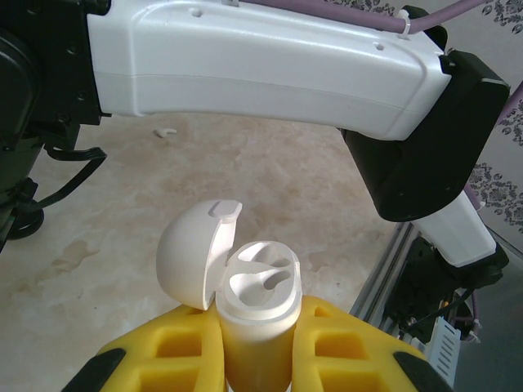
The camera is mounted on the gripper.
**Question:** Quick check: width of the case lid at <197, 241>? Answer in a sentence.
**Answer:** To grasp the case lid at <197, 241>, the gripper must open about 0.7 inches.

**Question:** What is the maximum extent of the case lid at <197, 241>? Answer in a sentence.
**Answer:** Along its longest axis, the case lid at <197, 241> measures 1.1 inches.

